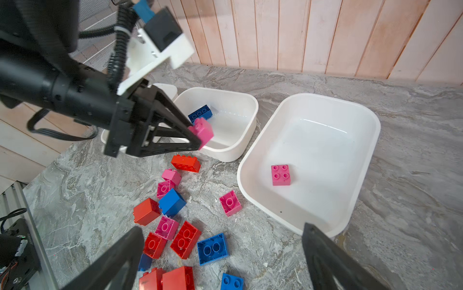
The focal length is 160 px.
From the camera's view, does the pink square seen at (280,170) sit to the right or to the left of the pink brick seen at (167,226)?
1: left
2: right
2

vertically in the picture, does the pink square seen at (280,170) go down or up to reach the pink brick seen at (167,226)?
1: down
2: up
1

Using the wrist camera's axes, express the position of the pink brick seen at (167,226) relative to the blue brick seen at (213,250) as left/right, up/down and forward/back distances.
1: 88 mm right, 16 mm up, 44 mm forward
2: 88 mm left, 16 mm up, 44 mm forward
2

